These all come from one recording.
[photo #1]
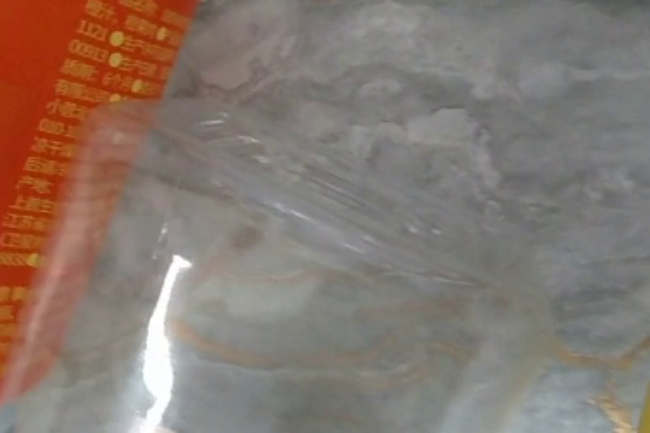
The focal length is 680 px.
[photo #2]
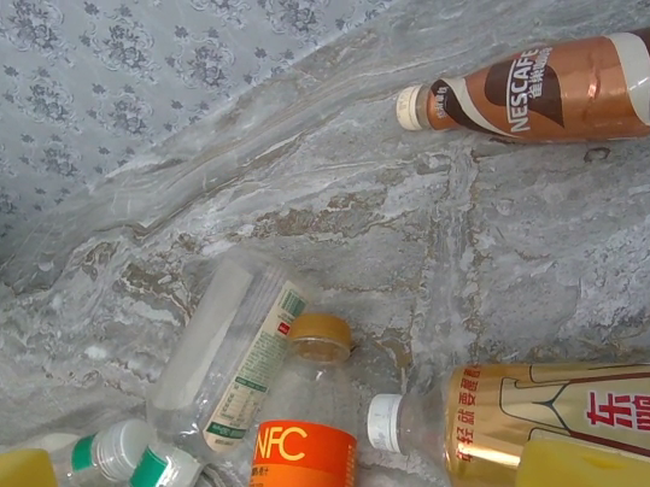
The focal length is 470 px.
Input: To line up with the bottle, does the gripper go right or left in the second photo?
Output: Right
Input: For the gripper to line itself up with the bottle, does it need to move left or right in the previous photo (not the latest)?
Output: Left
